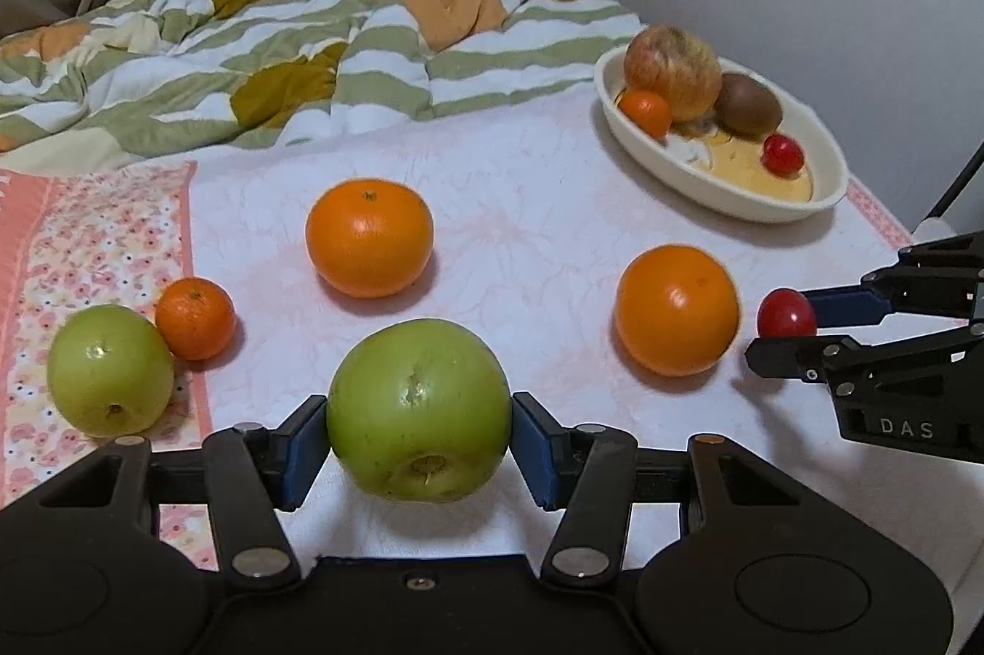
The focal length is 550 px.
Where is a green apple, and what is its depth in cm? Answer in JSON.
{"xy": [418, 419], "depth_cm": 12.6}
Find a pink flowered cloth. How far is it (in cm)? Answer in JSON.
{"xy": [72, 242], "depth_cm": 27.5}
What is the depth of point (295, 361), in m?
0.232
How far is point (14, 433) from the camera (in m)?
0.196
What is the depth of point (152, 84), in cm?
70.6
